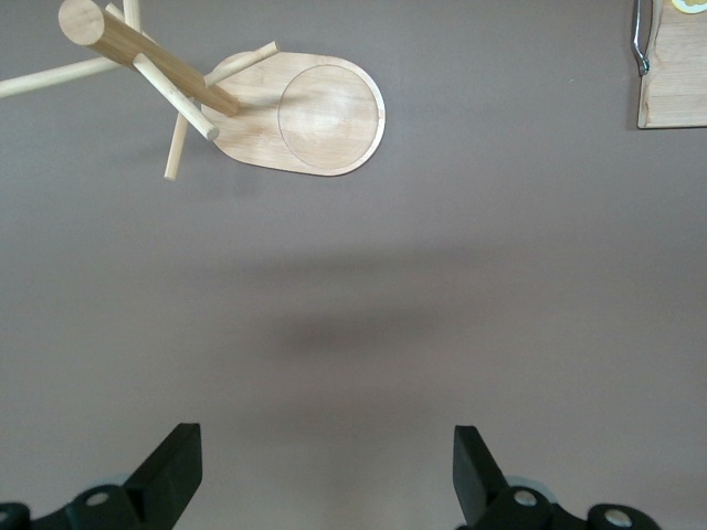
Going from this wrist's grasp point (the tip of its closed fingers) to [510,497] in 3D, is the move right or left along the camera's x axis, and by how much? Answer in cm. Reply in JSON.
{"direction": "right", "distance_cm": 4.8}

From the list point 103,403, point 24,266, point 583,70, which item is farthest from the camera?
point 103,403

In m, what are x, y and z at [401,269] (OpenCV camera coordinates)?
(0.057, 0.000, 0.545)

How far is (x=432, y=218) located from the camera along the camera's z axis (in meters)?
0.532

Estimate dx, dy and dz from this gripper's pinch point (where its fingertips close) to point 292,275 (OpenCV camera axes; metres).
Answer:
(-0.072, -0.055, 0.381)

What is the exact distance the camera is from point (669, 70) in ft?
1.611

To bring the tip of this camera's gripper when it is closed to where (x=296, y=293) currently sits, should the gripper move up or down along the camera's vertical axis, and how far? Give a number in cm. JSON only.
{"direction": "up", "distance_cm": 3.2}

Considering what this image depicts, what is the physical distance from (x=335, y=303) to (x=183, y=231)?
0.209m

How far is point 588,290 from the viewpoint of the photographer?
55.3 centimetres

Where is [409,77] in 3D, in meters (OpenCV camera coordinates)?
(0.061, -0.223, 0.496)

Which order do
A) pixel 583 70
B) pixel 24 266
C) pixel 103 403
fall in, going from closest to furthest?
pixel 583 70 → pixel 24 266 → pixel 103 403

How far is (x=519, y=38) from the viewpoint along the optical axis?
0.489m

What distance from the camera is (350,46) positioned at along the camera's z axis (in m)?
0.488

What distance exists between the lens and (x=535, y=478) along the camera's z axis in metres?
0.612

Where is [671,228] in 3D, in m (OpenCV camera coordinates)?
(0.399, -0.053, 0.538)

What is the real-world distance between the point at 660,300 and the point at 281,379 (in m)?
0.512

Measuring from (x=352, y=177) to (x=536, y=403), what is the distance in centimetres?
39.4

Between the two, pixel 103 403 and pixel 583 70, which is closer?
pixel 583 70

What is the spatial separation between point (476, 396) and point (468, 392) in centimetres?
1.3

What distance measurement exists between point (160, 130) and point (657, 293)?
25.91 inches

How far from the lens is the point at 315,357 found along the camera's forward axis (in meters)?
0.569

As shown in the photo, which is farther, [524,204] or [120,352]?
[120,352]

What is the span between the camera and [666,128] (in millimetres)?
513

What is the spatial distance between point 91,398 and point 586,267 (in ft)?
2.232

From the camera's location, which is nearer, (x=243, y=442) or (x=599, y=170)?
(x=599, y=170)

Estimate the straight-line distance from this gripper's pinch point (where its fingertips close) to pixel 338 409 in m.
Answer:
0.441

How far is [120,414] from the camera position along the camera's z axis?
1.916ft
